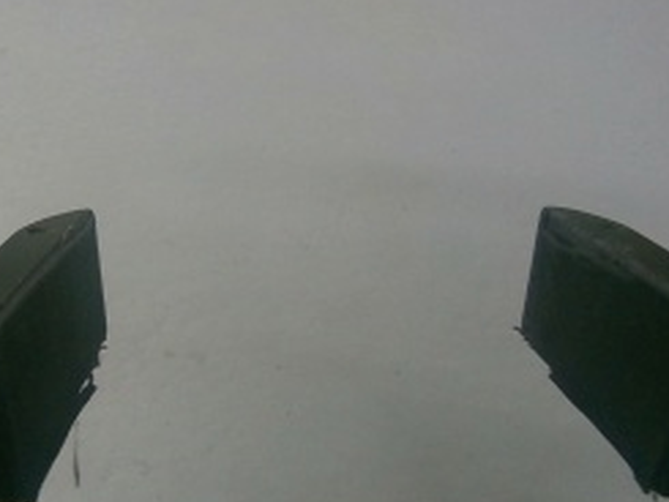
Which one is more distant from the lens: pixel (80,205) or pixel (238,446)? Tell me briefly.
Pixel (80,205), I'd say.
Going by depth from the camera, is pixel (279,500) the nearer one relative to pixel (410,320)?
yes
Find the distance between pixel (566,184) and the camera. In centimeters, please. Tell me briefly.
Depth: 18.2 centimeters.
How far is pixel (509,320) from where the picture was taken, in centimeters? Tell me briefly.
15.9 centimeters, roughly.
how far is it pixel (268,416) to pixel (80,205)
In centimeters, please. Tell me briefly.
Straight line: 9.0 centimeters.
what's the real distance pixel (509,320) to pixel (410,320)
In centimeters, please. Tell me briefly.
Approximately 2.5 centimeters.
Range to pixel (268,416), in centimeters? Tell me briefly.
About 14.4 centimeters from the camera.
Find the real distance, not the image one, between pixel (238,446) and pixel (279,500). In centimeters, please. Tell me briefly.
Looks like 1.6 centimeters.
